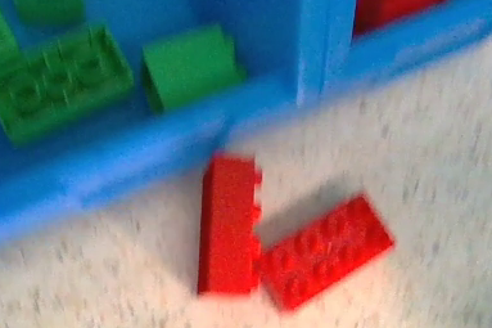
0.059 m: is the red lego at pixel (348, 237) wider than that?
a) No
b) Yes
a) No
